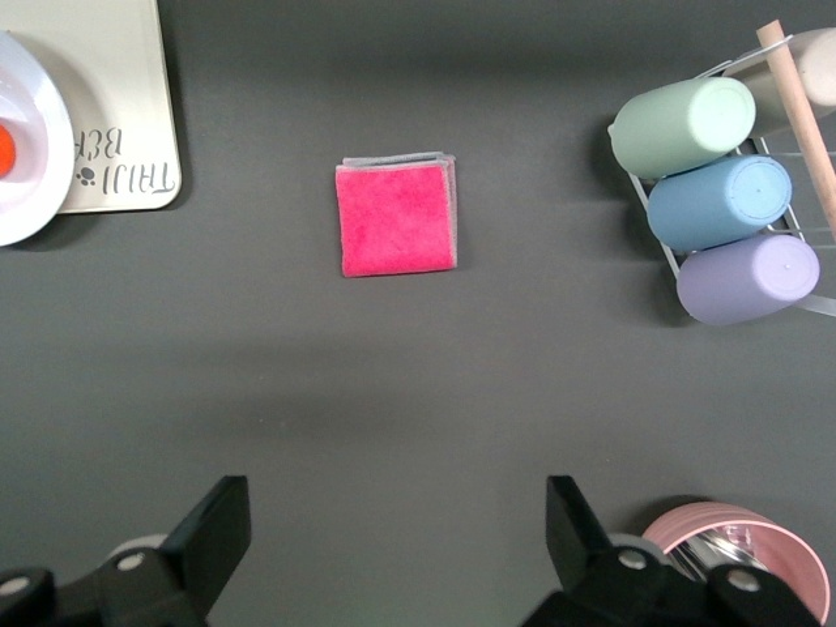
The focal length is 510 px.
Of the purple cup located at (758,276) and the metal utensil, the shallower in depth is the purple cup.
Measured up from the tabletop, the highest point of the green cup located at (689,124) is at 15 cm.
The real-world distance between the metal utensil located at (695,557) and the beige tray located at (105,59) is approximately 81 cm.
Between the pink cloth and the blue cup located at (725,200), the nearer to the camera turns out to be the blue cup.
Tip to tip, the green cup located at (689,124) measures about 12 cm.
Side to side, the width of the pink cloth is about 12 cm.
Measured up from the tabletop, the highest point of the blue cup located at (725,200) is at 15 cm.
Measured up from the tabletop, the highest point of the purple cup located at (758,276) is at 16 cm.
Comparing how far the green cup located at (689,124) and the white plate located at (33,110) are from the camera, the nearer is the green cup.
